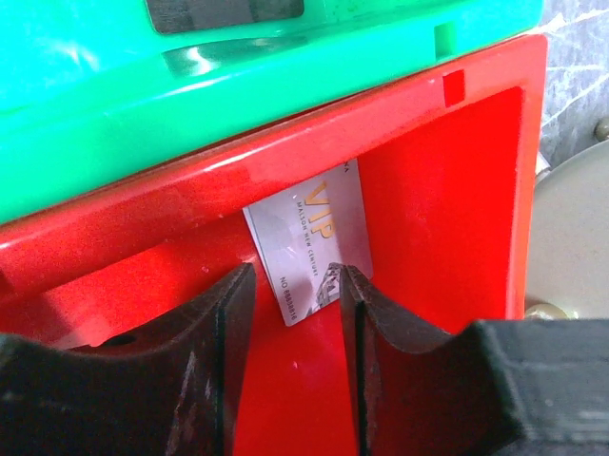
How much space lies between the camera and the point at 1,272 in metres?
0.047

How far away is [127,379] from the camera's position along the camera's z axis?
1.91 inches

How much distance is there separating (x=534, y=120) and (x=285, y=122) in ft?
0.236

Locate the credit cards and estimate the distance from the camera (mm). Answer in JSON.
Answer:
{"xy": [309, 247], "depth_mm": 168}

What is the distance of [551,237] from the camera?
189 millimetres

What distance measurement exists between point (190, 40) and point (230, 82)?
78mm

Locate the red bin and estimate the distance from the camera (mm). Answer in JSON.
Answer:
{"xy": [447, 190], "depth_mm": 126}

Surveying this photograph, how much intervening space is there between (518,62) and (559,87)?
197 mm

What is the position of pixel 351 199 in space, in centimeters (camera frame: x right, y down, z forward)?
(1.8, -1.1, 17.0)

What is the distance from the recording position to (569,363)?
3.1 centimetres

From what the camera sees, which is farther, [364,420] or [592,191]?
[592,191]

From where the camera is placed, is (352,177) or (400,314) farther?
(352,177)

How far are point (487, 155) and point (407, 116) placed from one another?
1.81 inches

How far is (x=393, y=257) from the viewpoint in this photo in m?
0.170

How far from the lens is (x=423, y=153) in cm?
12.7

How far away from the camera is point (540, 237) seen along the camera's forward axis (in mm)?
195

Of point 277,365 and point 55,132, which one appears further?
point 277,365

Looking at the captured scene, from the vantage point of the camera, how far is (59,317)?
0.125 meters

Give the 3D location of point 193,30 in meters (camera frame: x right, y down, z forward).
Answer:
(-0.038, -0.062, 0.119)
